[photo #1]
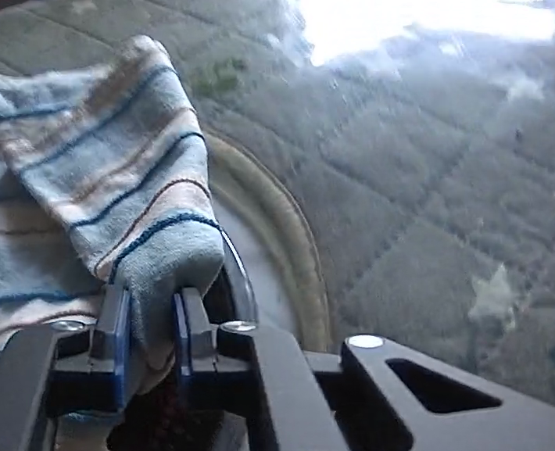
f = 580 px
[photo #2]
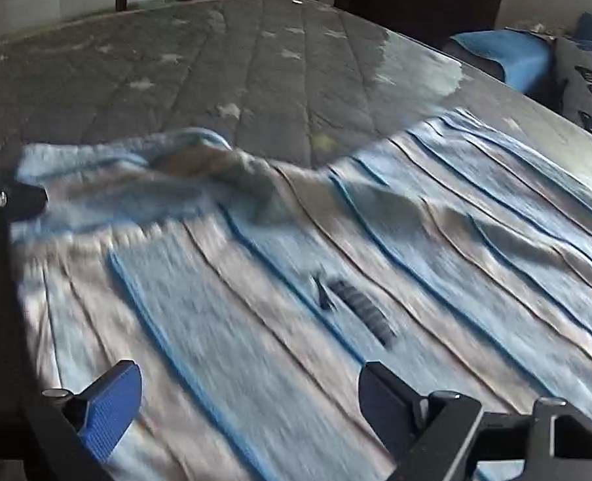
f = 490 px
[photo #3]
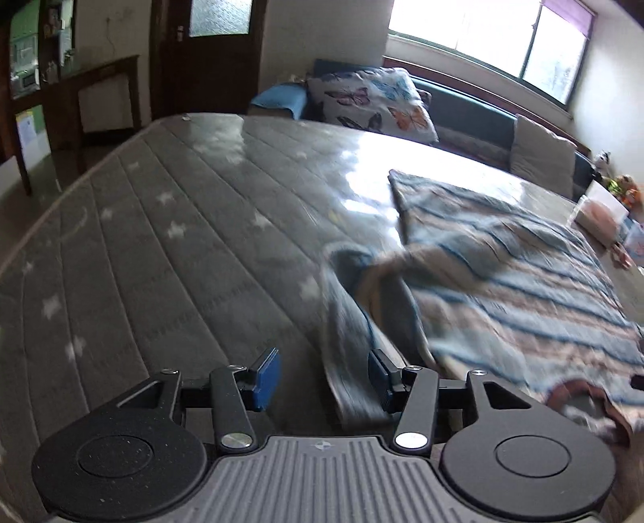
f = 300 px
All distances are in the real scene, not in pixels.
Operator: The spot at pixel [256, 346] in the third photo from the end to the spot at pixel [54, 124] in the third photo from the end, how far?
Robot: 0.241 m
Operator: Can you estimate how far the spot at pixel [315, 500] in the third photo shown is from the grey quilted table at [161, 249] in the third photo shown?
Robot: 0.259 m
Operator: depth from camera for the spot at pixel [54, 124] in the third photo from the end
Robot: 0.291 m
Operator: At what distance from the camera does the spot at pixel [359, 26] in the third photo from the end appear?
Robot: 0.316 m
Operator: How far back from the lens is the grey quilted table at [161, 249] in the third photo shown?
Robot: 0.244 m
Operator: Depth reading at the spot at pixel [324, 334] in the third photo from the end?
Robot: 0.196 m
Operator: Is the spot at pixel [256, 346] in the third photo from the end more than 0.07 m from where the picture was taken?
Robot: yes
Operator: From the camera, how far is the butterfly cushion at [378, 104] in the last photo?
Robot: 1.313 m
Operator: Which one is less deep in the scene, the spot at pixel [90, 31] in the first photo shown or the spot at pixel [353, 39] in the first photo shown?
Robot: the spot at pixel [353, 39] in the first photo shown
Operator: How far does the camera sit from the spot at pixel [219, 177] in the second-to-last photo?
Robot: 0.289 m
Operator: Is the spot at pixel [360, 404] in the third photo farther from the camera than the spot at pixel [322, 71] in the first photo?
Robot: no
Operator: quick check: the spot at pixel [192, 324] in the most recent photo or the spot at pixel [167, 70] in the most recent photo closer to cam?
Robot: the spot at pixel [192, 324] in the most recent photo
